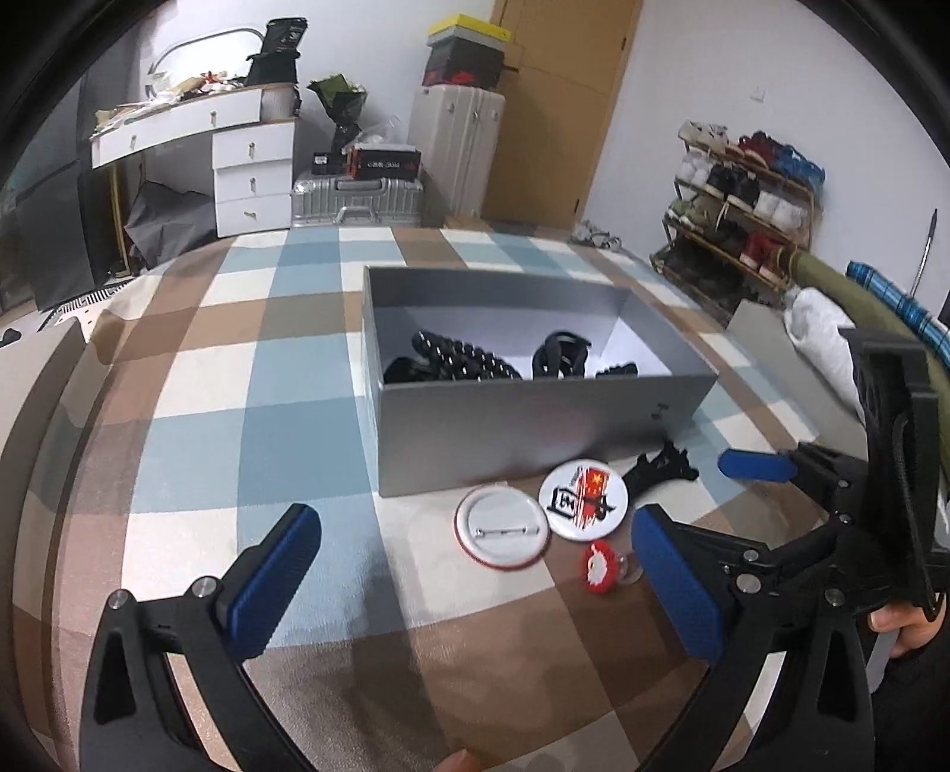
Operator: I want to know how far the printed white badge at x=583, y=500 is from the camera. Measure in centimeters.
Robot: 16.0 centimeters
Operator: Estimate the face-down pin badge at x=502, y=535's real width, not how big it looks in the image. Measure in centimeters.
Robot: 4.2 centimeters
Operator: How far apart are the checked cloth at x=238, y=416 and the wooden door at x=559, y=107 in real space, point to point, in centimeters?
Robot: 231.9 centimeters
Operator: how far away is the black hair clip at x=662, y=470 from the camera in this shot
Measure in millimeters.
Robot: 188 millimeters
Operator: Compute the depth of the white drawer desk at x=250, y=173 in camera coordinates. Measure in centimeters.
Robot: 100.0 centimeters
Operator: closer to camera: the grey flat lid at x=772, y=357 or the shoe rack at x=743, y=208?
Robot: the grey flat lid
